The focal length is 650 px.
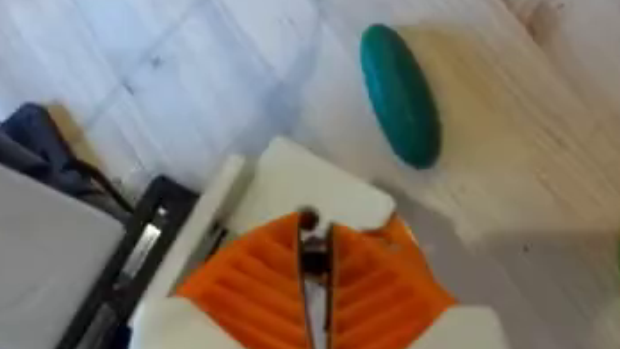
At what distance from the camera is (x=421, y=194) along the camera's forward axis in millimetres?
397

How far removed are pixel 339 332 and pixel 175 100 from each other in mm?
319

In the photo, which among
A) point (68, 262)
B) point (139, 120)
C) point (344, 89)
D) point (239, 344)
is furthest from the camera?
point (139, 120)

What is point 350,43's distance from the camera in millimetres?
417

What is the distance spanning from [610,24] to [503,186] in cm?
11.0

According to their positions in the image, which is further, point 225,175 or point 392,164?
point 392,164

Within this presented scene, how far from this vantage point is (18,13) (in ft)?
1.591

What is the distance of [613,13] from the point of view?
1.239ft

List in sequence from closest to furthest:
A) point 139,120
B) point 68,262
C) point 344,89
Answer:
1. point 68,262
2. point 344,89
3. point 139,120

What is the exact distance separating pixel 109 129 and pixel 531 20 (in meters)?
0.285

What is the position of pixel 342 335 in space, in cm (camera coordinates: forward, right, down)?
(15.4, 0.8, 3.9)

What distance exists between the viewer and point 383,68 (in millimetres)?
379

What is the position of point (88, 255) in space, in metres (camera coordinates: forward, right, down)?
(0.230, -0.079, 0.029)

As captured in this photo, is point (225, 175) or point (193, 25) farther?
point (193, 25)

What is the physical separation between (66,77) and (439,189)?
0.898 ft

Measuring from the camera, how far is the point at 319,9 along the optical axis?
1.391ft

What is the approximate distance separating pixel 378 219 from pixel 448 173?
0.168 meters

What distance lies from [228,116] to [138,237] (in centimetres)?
20.8

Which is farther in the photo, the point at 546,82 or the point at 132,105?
the point at 132,105

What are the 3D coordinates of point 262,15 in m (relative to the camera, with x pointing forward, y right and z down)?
(0.434, -0.031, -0.104)

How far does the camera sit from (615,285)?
36.4 centimetres

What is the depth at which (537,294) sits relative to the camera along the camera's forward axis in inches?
14.73

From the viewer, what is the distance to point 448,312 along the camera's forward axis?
0.160 metres
